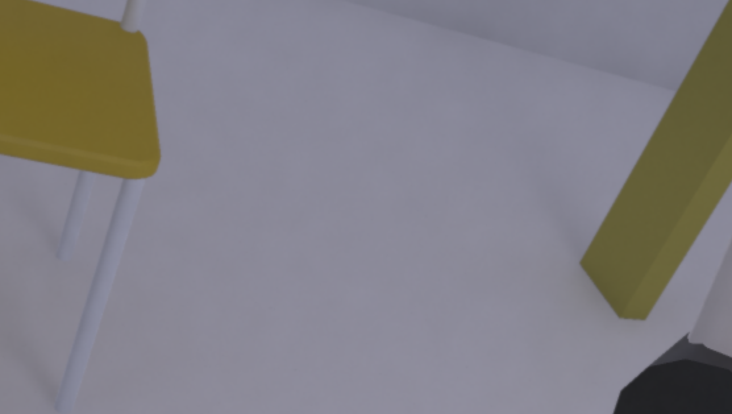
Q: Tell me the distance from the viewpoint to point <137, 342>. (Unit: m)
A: 1.93m
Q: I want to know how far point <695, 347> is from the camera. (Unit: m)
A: 0.57m
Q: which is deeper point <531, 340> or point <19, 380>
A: point <531, 340>
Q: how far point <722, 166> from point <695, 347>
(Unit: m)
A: 1.92m
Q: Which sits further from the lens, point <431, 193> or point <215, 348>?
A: point <431, 193>
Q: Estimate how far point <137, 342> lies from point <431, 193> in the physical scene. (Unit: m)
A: 1.02m
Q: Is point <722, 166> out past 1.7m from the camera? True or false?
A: true
